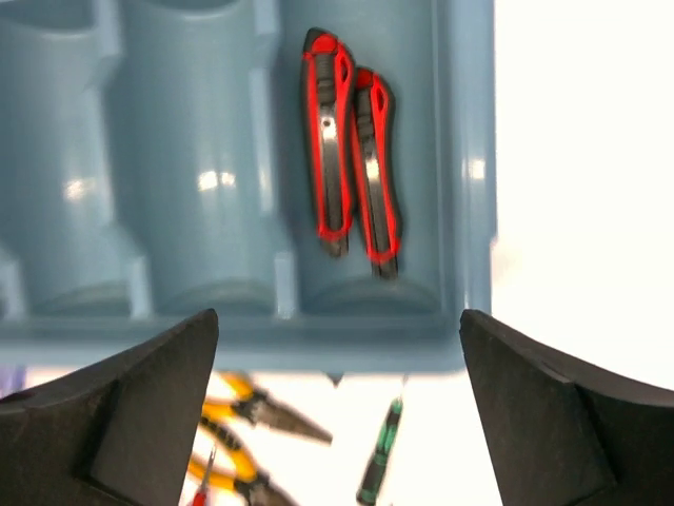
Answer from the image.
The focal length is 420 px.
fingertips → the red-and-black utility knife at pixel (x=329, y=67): 0.202 meters
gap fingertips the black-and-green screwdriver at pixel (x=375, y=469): 0.258 meters
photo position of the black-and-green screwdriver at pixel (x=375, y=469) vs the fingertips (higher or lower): lower
